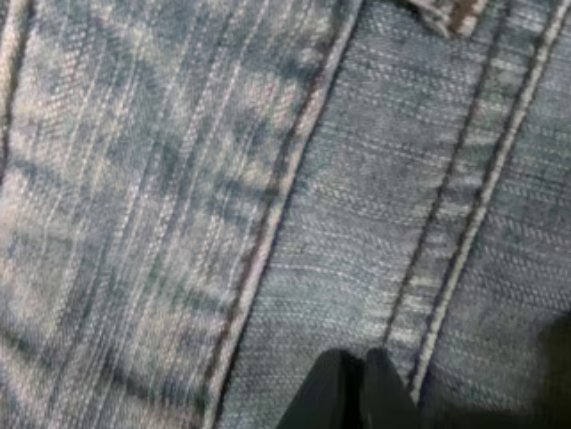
From this vantage point, how far off is the surface at (365, 291) (centimetres)? Answer in JSON. Answer: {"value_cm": 10.3}
What's the depth to the surface at (75, 360) (centimetres)? Answer in JSON. Answer: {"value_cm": 10.7}
What's the z-distance of the surface at (201, 264) from the camera (centimetres)? Answer in JSON. Answer: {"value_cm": 10.3}
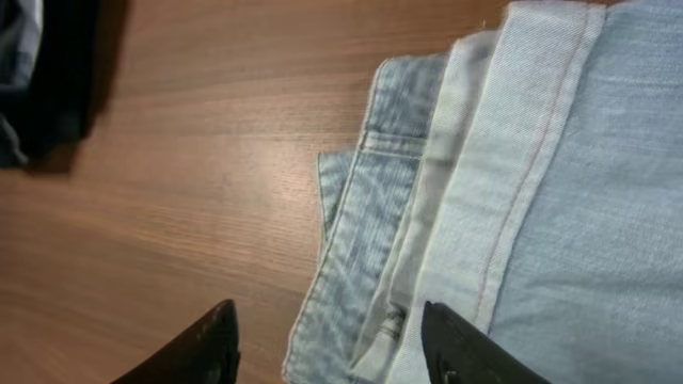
From this vantage point, how far off is the surface at (44, 140) (centimetres)? Answer in JSON. Answer: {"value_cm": 35.4}
What's the depth to the surface at (482, 282) (centimetres)? Answer in JSON. Answer: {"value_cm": 15.3}
What's the z-distance of the surface at (566, 91) from the camera (centimetres)? Answer in JSON. Answer: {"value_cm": 13.2}
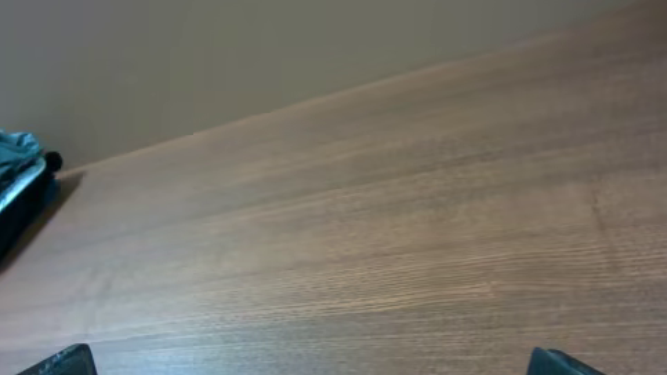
From this vantage point, how far off is the surface at (626, 218) (centimetres)? Answer in JSON. Answer: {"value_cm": 30.1}
What's the depth to the surface at (145, 117) (centimetres)? Answer in JSON. Answer: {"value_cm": 68.4}
What's the z-distance of the surface at (482, 257) from the camera (centimetres)? Answer in JSON. Answer: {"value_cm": 31.6}
